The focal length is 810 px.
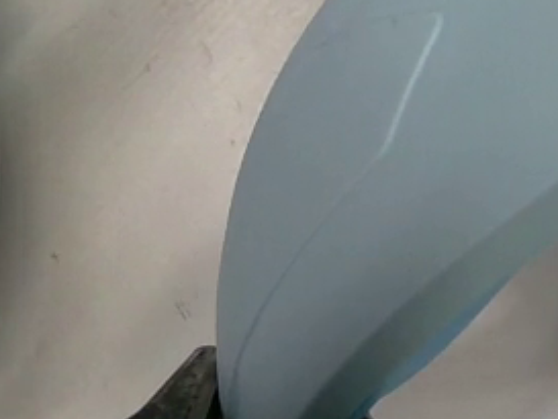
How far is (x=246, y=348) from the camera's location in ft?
0.328

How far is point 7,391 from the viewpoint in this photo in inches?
10.63

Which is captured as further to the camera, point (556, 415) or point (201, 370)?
point (556, 415)

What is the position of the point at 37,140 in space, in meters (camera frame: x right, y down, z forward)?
(-0.076, -0.022, 0.259)

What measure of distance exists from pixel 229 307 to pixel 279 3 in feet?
0.553

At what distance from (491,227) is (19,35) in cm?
21.1

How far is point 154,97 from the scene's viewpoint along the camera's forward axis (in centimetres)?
25.7

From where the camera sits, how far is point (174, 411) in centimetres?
10.9

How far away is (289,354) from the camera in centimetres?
9.3

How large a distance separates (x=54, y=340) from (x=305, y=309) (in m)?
0.197

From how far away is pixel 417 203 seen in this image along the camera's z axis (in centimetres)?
8.2

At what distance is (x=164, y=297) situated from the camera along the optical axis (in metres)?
0.267

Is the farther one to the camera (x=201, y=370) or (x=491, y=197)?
(x=201, y=370)

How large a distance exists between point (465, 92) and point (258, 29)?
182mm

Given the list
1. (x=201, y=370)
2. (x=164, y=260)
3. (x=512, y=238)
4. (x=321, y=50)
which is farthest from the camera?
(x=164, y=260)

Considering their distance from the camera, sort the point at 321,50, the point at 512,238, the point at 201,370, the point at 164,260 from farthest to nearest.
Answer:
the point at 164,260
the point at 201,370
the point at 321,50
the point at 512,238

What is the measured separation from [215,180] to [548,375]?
133 millimetres

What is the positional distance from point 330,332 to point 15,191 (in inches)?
7.71

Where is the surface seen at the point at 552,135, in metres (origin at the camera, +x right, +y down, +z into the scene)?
(0.025, -0.007, 0.073)

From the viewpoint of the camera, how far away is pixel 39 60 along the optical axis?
255mm

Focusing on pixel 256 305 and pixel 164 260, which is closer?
pixel 256 305

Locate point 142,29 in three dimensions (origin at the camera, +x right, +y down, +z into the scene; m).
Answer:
(-0.042, -0.055, 0.254)

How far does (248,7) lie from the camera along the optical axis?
25.4cm
